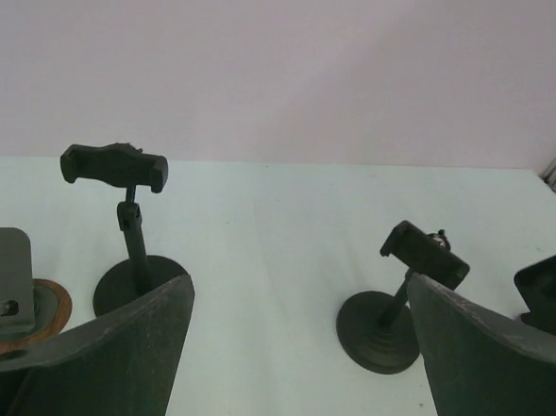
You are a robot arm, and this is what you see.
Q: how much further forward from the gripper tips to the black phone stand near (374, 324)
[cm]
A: 12.2 centimetres
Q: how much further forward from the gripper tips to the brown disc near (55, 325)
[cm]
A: 9.2 centimetres
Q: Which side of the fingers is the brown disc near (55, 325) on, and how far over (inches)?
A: left by 10.7 inches
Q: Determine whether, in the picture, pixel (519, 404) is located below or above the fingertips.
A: below
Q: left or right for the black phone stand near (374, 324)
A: right
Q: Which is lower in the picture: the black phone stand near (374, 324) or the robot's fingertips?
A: the black phone stand near (374, 324)
